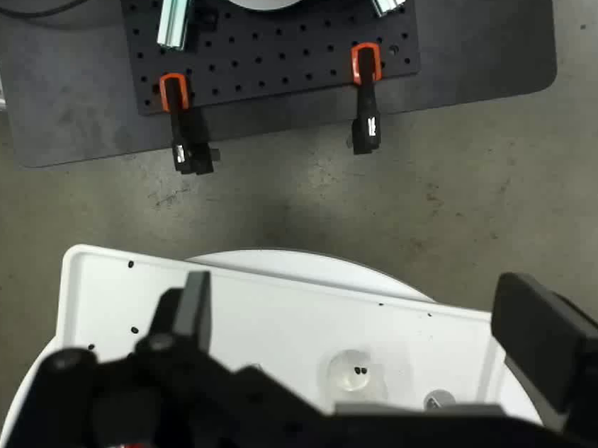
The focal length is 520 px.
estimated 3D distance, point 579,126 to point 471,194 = 0.35 m
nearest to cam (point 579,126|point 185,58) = point 185,58
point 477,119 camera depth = 1.60 m
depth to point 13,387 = 1.72 m
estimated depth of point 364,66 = 0.57 m
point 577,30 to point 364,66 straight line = 1.29 m
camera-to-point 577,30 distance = 1.57 m
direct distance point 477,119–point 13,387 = 1.75 m
